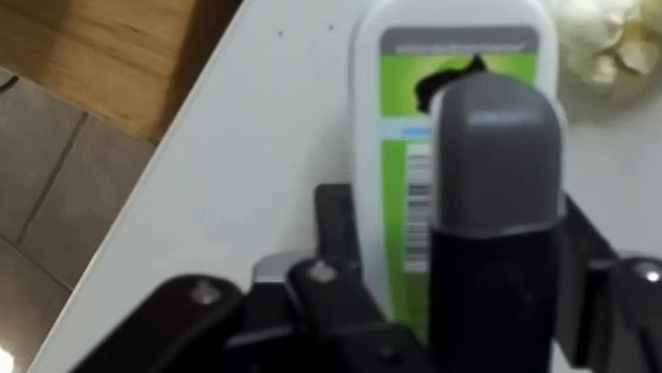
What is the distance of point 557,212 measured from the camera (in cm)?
13.3

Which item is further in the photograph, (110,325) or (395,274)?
(110,325)

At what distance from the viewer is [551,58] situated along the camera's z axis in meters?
0.153

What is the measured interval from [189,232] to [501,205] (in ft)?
0.381

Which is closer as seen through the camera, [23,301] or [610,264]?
[610,264]

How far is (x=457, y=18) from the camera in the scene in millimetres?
150

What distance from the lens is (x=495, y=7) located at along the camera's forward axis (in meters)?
0.150

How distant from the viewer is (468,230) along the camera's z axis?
130 millimetres

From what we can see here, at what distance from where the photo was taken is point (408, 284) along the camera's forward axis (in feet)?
0.529

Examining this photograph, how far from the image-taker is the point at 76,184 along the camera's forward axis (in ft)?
3.900

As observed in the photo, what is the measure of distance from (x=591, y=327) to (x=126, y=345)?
0.080m

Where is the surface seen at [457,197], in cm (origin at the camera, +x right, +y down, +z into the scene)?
(2.1, 0.2, 12.9)

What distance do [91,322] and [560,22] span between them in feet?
0.542

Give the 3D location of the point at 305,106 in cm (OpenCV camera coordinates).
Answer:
(-0.7, -2.1, 20.0)

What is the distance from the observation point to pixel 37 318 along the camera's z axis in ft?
4.286

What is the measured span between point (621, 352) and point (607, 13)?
0.076 metres

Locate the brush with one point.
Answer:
(404, 190)

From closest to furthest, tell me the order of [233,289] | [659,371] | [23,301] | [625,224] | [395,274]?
[659,371]
[233,289]
[395,274]
[625,224]
[23,301]
